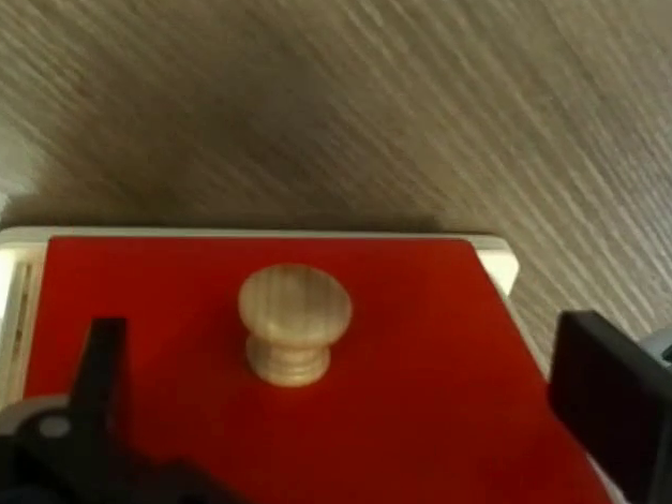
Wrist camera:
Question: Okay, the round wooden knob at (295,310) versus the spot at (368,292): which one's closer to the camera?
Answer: the round wooden knob at (295,310)

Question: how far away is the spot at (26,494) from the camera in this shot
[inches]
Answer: 4.1 inches

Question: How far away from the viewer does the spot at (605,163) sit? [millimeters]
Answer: 242 millimeters

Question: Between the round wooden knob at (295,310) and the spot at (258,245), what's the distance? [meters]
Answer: 0.056 meters

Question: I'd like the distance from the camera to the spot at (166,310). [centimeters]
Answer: 19.5 centimeters

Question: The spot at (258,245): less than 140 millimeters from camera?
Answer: no

